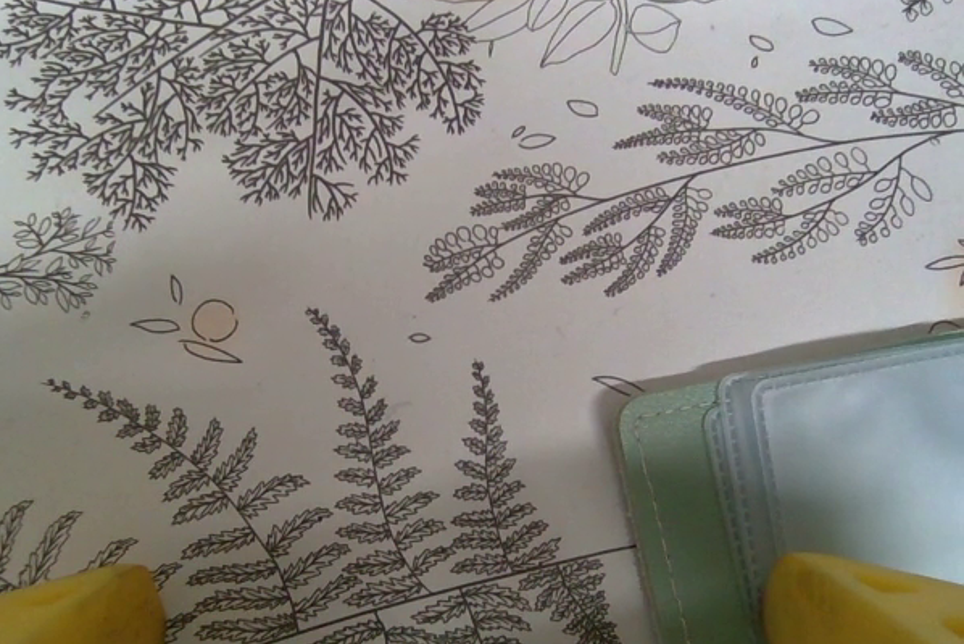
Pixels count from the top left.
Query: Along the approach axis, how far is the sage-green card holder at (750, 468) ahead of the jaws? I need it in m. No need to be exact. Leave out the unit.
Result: 0.01
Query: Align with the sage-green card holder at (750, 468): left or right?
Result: right
